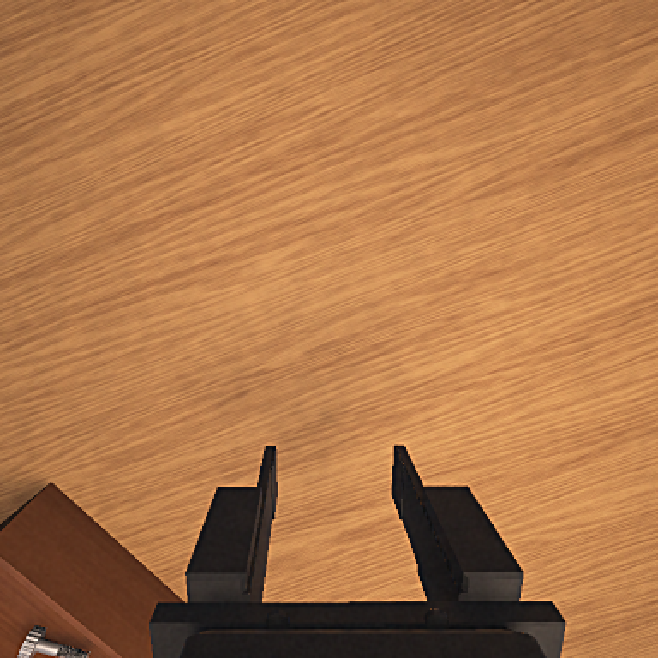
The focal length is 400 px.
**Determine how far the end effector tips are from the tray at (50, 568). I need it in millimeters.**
136 mm

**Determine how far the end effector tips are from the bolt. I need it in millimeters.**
197 mm

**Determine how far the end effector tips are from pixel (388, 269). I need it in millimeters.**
91 mm

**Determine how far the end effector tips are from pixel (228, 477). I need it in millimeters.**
73 mm

